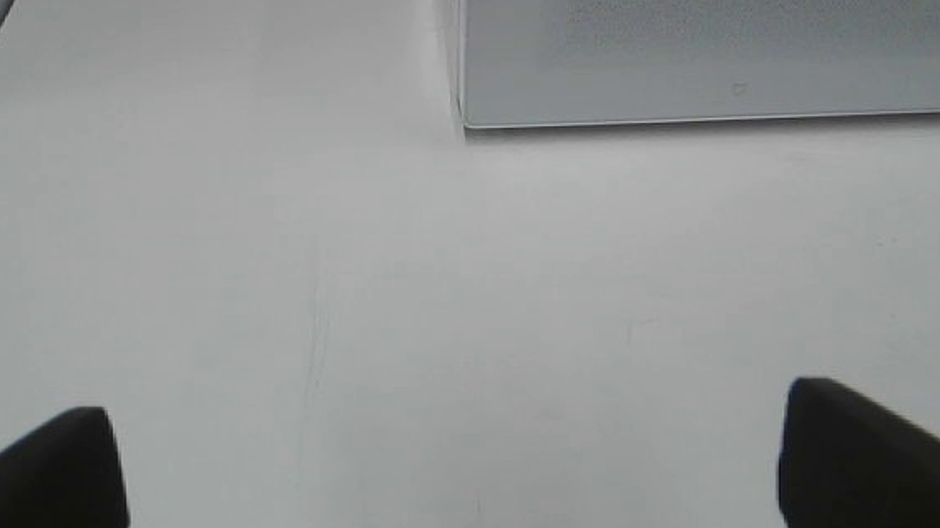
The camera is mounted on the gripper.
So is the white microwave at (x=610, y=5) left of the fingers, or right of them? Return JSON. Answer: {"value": "right"}
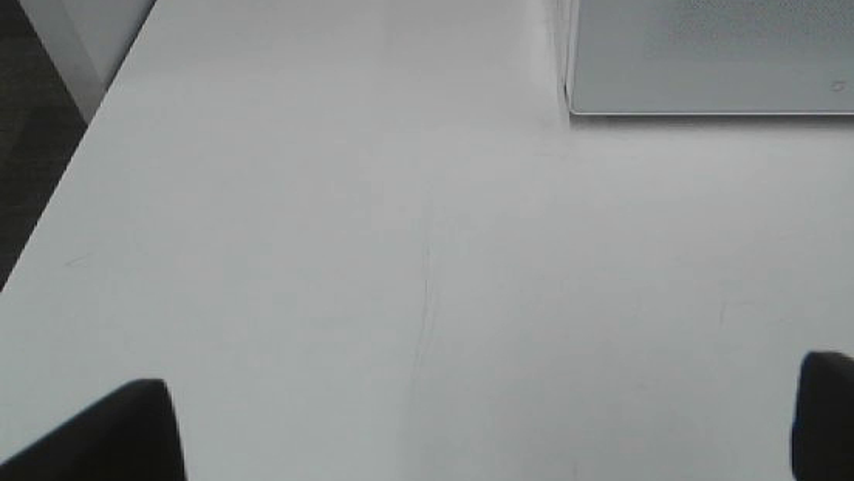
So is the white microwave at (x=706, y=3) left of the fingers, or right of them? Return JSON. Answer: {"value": "right"}
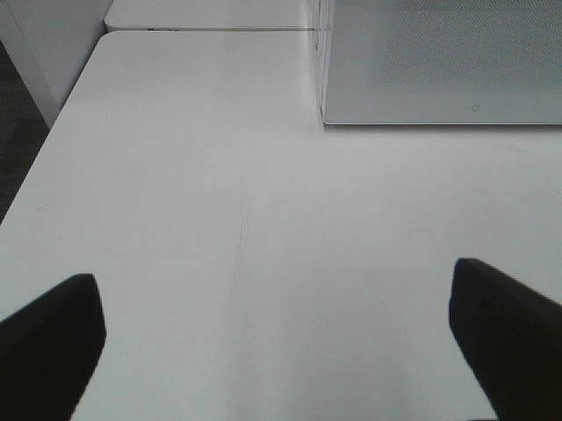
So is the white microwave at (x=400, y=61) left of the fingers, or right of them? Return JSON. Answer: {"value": "right"}
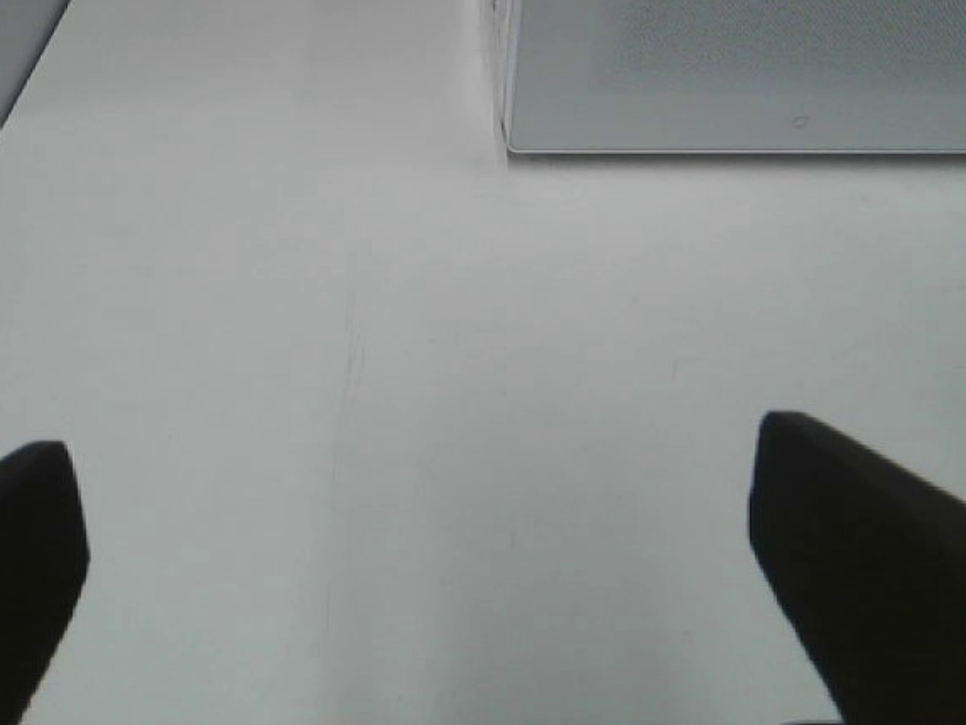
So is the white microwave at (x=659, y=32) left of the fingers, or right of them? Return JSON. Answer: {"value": "right"}
